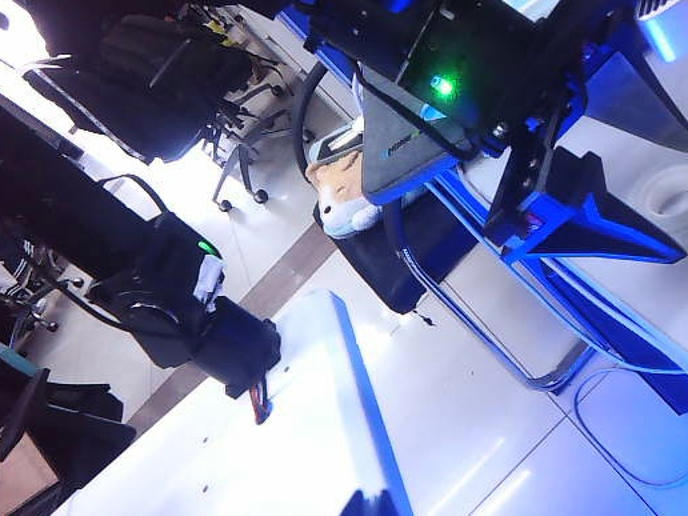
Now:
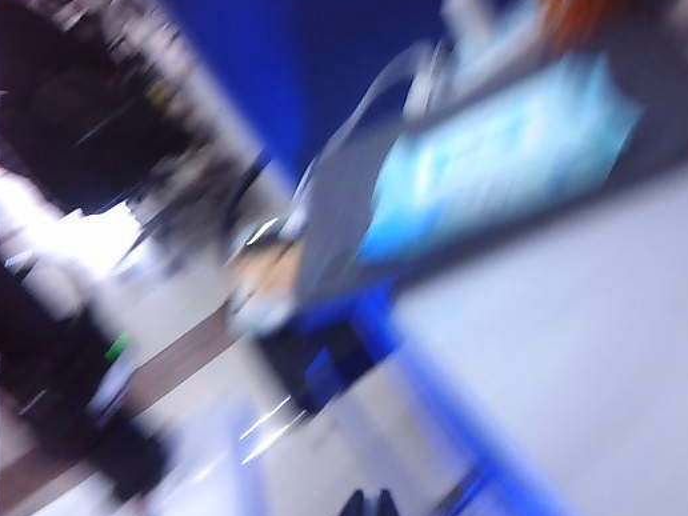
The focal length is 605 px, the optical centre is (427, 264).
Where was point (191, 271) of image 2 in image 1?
[278, 197]
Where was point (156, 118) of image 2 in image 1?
[219, 44]
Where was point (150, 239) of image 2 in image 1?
[231, 177]
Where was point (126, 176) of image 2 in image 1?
[198, 117]
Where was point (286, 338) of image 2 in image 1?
[370, 243]
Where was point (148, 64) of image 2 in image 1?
out of view
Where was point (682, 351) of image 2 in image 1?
out of view
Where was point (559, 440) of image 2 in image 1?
[654, 285]
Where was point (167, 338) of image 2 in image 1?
[266, 263]
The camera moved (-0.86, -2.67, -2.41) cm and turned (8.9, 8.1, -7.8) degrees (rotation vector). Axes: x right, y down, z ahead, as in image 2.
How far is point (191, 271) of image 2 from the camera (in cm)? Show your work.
Match in image 1: (278, 197)
Lens distortion: small
Without the rotation = (278, 197) rotated by (-8.9, -8.1, 7.8) degrees = (190, 264)
Parallax in y = 264 - 271 = -7 px, too small to triangulate
Estimated depth: about 265.6 cm
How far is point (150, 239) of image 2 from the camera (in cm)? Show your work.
Match in image 1: (231, 177)
Lens distortion: small
Without the rotation = (231, 177) rotated by (-8.9, -8.1, 7.8) degrees = (143, 236)
Parallax in x = 143 - 150 = -7 px, too small to triangulate
Estimated depth: about 292.2 cm
